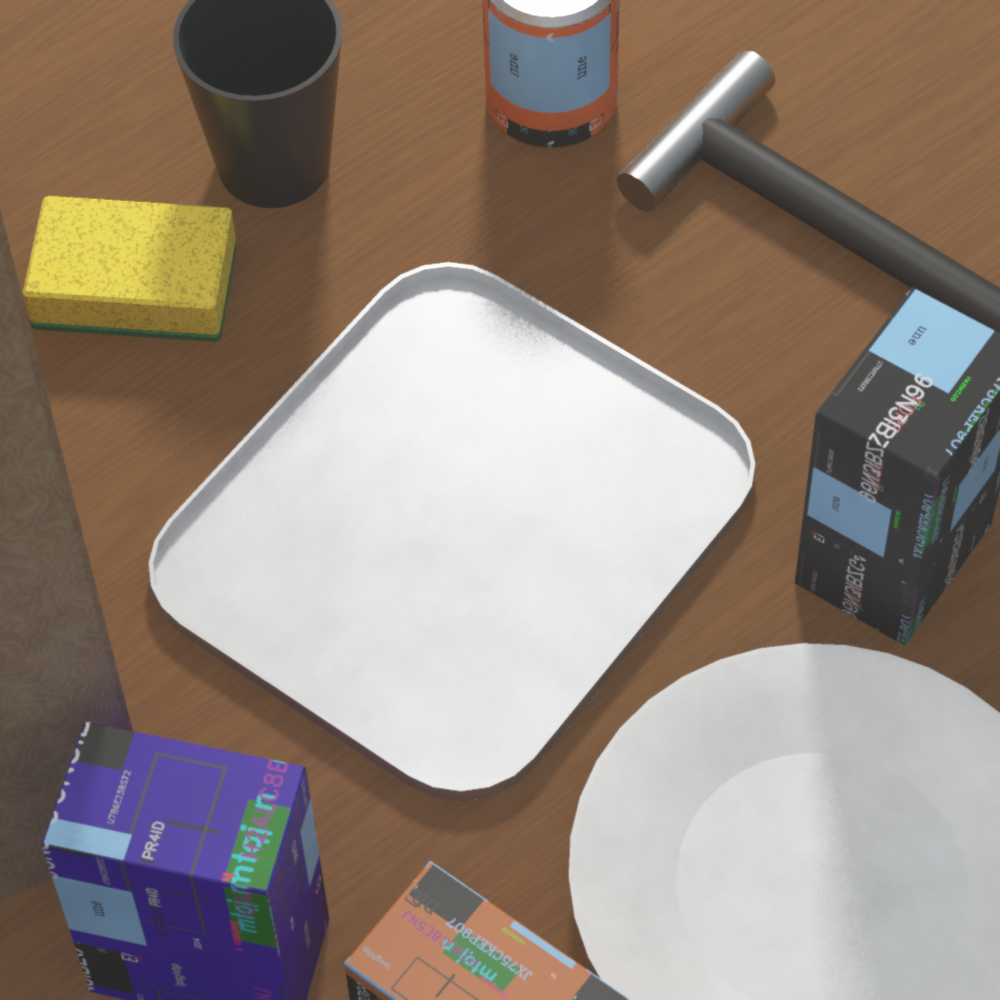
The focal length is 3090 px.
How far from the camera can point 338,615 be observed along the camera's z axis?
5.118 ft

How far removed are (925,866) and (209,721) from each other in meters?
0.358

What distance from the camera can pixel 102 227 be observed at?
1.654m

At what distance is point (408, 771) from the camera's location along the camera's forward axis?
1.503 meters

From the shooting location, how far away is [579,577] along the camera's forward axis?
1.569m

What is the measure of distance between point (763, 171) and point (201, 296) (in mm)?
313

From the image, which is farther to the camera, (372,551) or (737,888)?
(372,551)

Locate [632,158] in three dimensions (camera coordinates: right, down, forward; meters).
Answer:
(0.074, -0.190, 1.715)

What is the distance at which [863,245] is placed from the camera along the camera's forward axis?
1657 millimetres

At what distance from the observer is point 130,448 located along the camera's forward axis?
1619mm

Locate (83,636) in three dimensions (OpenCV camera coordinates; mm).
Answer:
(-178, 58, 1321)

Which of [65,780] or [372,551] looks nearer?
[65,780]

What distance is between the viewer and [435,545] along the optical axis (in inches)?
62.23

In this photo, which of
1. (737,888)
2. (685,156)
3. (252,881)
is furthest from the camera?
(685,156)

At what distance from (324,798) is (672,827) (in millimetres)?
171

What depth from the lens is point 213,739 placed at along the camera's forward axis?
152.7 cm

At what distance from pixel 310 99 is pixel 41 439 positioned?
0.472m
